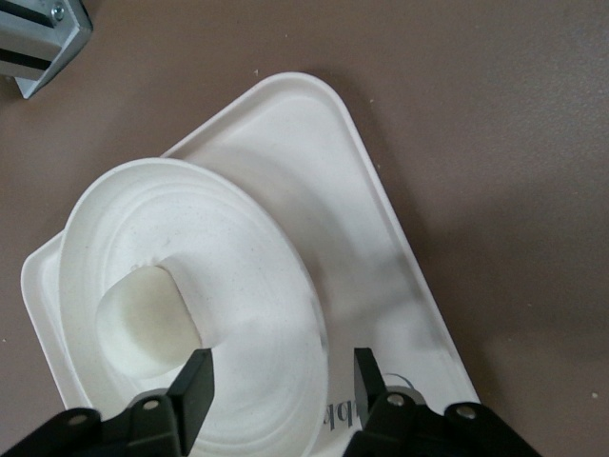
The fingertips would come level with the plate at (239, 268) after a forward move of 1.9 inches.
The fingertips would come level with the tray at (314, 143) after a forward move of 1.2 inches.
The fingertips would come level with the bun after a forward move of 1.5 inches.
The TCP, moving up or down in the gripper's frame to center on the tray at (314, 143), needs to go 3.9 inches up.
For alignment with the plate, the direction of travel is left.
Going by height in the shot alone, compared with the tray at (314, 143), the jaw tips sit lower.
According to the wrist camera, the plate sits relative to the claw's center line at 1.3 inches up.
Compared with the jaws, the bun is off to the left.
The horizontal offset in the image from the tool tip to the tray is 0.6 inches right.
